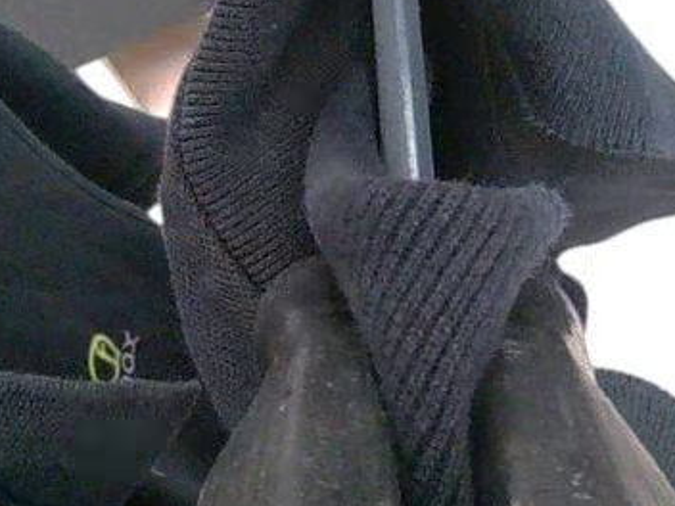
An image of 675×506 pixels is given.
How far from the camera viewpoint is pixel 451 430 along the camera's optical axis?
6.1cm

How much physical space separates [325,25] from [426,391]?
0.206ft

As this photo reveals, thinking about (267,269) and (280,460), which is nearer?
(280,460)

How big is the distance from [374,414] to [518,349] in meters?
0.01

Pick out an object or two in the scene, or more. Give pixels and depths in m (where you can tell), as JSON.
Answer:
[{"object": "dark hanger", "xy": [397, 39]}, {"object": "black knit sweater", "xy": [507, 92], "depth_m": 0.112}]

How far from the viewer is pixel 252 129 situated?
4.24 inches

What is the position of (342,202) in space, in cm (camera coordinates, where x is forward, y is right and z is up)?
(7.2, 0.1, 0.5)

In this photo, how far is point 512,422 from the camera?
0.06 m

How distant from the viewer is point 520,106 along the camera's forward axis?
0.11 m

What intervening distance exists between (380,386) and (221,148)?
0.172 ft

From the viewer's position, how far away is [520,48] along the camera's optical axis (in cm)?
10.8

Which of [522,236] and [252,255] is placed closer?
[522,236]

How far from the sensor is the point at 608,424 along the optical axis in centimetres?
6.0

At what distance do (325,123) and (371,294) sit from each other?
47mm

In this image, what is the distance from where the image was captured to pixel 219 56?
10.2 cm

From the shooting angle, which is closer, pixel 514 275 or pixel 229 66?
pixel 514 275

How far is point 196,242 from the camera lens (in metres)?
0.11

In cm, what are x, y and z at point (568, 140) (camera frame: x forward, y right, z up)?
(10.9, 3.3, 1.6)
